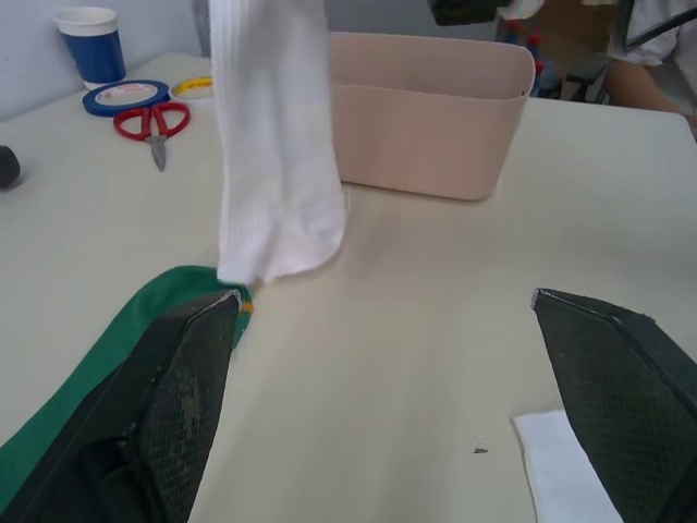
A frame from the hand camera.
The estimated depth of the surface at column 184, row 47 from the camera is eight hundred twenty-six millimetres.
The estimated depth of the surface at column 276, row 396 from the camera is two hundred forty-six millimetres.
The estimated depth of the surface at column 240, row 205 from the camera is two hundred fifty millimetres.
The estimated depth of the surface at column 423, row 228 from the camera is three hundred sixty-eight millimetres.
